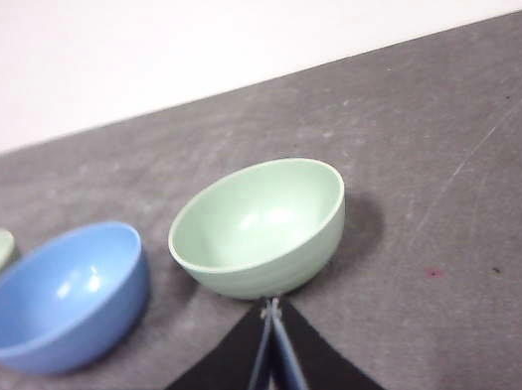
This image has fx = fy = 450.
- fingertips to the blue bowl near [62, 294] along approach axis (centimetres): 23.0
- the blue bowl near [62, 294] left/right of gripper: left
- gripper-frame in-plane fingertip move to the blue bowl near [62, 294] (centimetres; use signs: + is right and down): (-18.4, 13.1)
